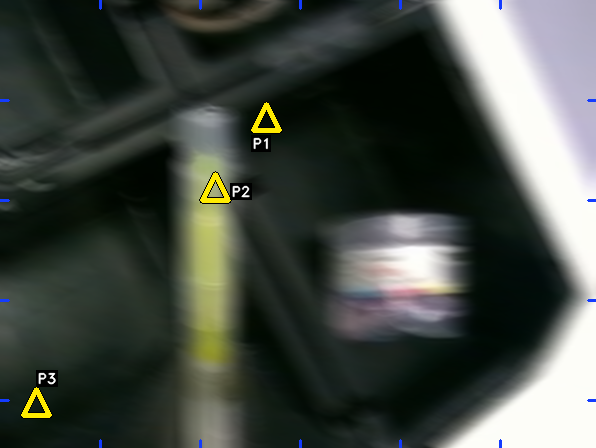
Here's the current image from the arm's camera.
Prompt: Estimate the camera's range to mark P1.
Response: 29.3 cm.

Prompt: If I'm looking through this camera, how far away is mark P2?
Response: It's 13.4 cm away.

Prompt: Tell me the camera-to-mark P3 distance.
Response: It's about 25.6 cm away.

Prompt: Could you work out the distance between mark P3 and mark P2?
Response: It comes to 17.2 cm.

